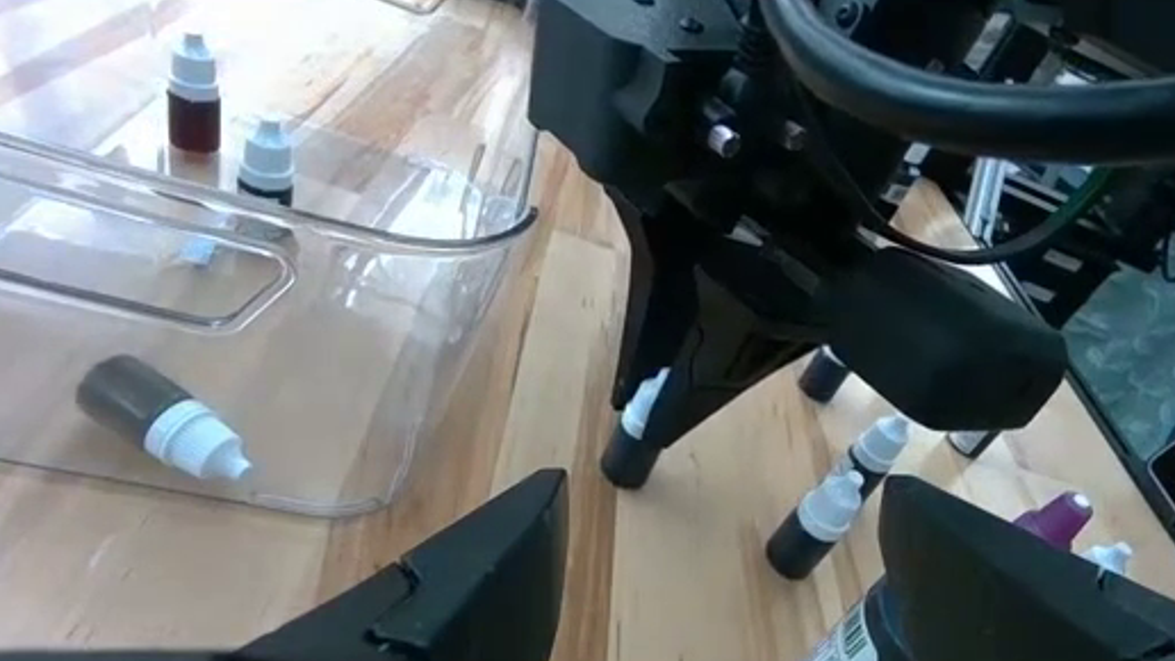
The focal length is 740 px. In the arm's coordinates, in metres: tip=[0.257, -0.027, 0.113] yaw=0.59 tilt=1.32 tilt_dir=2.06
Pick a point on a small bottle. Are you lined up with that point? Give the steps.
Small bottle: pixel (133, 400)
Where the gripper would land if lowered vertically: below the picture
Error right in the picture ≈ -0.130 m
Error up in the picture ≈ 0.077 m
Picture right, in the arm's axes = (cos(yaw), sin(yaw)) = (cos(0.59), sin(0.59)) = (0.831, 0.556)
Picture up, in the arm's axes = (-sin(yaw), cos(yaw)) = (-0.556, 0.831)
Move = error right * picture right + error up * picture up = -0.130 * (0.831, 0.556) + 0.077 * (-0.556, 0.831) = (-0.151, -0.008) m
New position = tip + move = (0.257, -0.027) + (-0.151, -0.008) = (0.106, -0.035) m
Distance to move = sqrt((-0.151)^2 + (-0.008)^2) = 0.151 m
Lined up (within 0.02 m)? 0.151 >= 0.02, so no
